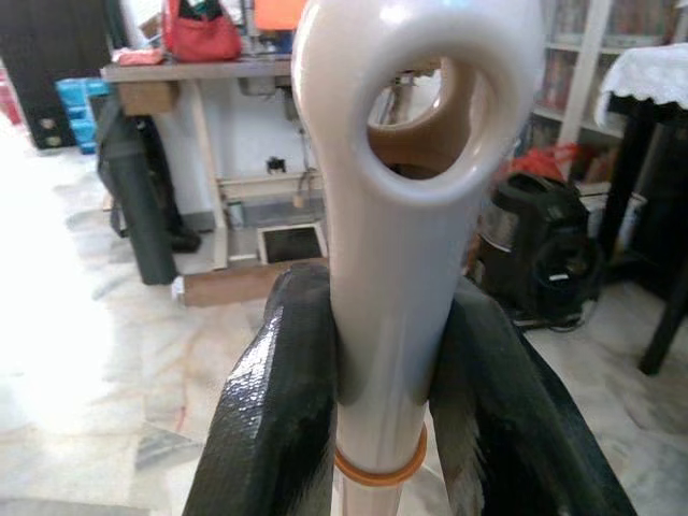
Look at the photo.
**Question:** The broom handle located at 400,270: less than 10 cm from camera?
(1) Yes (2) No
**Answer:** 1

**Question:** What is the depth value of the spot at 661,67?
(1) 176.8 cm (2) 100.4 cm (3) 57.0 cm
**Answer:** 2

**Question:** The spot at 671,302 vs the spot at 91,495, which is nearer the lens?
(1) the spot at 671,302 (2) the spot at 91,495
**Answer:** 2

